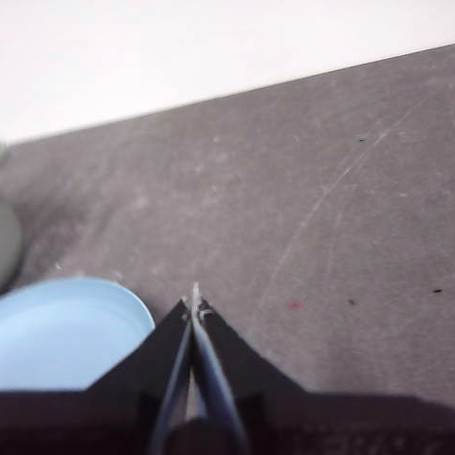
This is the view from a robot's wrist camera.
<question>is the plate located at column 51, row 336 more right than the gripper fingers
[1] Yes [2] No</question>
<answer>2</answer>
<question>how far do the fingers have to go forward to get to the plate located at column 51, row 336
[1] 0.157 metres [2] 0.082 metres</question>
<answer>1</answer>
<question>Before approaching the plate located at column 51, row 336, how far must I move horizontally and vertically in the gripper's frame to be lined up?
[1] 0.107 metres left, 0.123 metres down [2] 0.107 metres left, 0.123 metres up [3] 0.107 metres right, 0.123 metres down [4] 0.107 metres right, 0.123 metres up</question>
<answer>1</answer>
